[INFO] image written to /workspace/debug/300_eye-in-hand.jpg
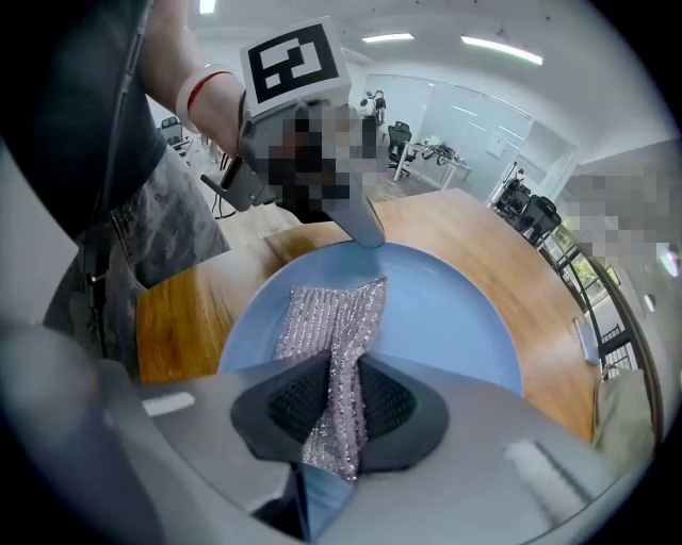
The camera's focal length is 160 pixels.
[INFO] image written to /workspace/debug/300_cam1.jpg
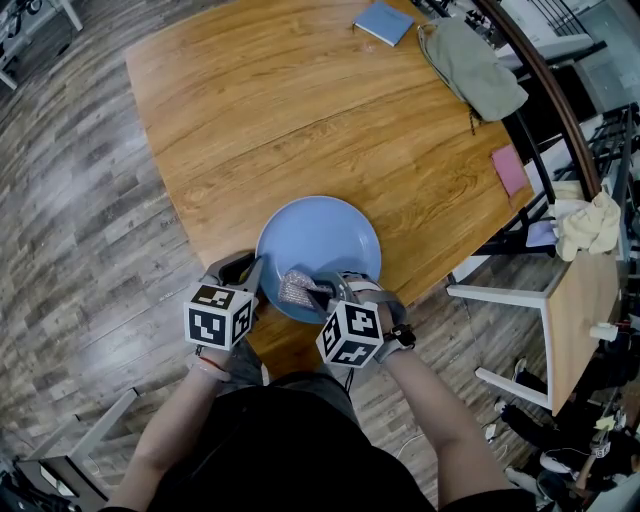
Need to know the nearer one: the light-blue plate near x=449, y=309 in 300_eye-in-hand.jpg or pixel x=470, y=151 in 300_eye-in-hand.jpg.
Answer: the light-blue plate near x=449, y=309 in 300_eye-in-hand.jpg
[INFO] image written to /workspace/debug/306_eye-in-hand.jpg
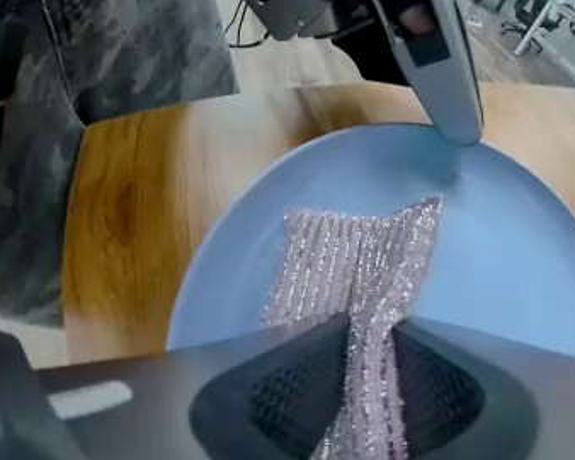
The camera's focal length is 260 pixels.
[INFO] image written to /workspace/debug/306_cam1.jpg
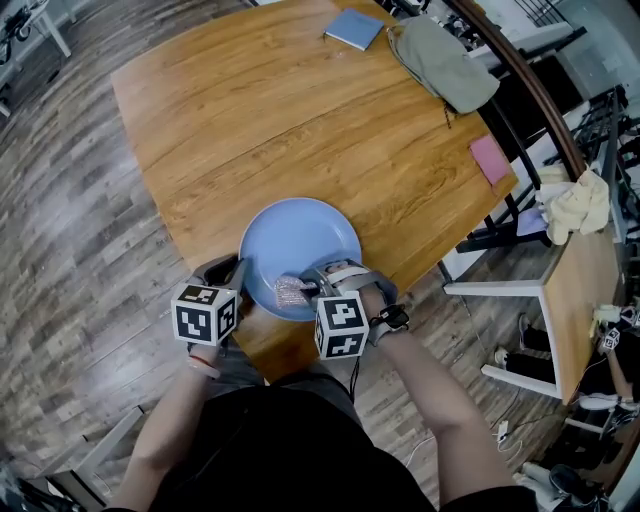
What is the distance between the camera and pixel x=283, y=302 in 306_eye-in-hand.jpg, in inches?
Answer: approximately 5.1 in
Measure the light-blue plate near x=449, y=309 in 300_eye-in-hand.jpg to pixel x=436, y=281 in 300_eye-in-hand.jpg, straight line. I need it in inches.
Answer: approximately 1.3 in
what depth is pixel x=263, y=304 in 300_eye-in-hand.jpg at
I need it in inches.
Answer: approximately 4.2 in
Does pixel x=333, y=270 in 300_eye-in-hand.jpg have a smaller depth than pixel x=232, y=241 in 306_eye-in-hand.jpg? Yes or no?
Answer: no
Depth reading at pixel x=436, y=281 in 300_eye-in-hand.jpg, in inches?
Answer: approximately 6.4 in
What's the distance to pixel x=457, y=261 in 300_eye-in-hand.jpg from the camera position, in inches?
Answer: approximately 8.8 in
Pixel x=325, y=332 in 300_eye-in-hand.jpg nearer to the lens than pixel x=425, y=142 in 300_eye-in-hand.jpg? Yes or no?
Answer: yes
